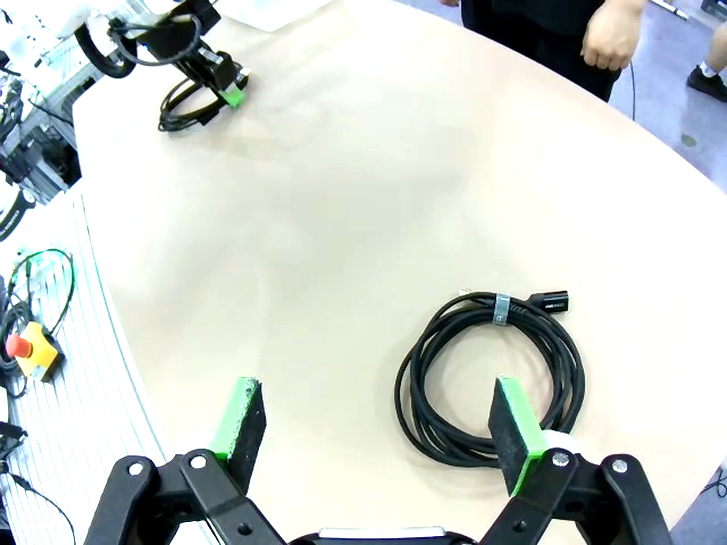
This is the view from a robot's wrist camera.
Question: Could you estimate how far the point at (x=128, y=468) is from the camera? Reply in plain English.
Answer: The point at (x=128, y=468) has a depth from the camera of 8.1 cm.

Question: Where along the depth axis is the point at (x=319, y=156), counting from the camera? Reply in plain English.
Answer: The point at (x=319, y=156) is at a depth of 44.2 cm.

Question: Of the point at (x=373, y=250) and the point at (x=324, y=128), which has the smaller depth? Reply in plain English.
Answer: Of the point at (x=373, y=250) and the point at (x=324, y=128), the one in front from the camera's view is the point at (x=373, y=250).

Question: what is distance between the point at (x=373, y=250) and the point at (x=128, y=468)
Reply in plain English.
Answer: Going straight from the point at (x=373, y=250) to the point at (x=128, y=468) covers 30.9 cm.

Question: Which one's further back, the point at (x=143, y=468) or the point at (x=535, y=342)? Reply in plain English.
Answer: Between the point at (x=143, y=468) and the point at (x=535, y=342), the greater distance from the camera belongs to the point at (x=535, y=342).

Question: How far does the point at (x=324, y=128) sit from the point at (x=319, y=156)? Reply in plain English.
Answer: Going straight from the point at (x=319, y=156) to the point at (x=324, y=128) covers 4.5 cm.

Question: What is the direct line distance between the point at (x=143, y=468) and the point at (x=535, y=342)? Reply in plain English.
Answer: The estimated distance from the point at (x=535, y=342) to the point at (x=143, y=468) is 29.0 cm.

